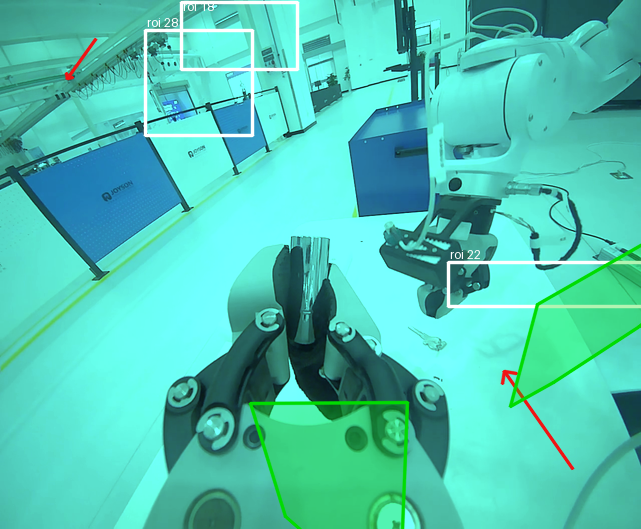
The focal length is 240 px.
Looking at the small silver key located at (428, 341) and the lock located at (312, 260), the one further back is the small silver key.
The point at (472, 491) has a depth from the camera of 23cm.
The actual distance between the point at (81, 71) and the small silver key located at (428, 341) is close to 776cm.
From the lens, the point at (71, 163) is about 219cm away.
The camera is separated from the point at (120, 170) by 261cm.
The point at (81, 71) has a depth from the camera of 450cm.
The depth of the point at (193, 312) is 161cm.
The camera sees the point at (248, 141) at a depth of 467cm.
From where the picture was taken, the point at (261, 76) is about 524cm away.
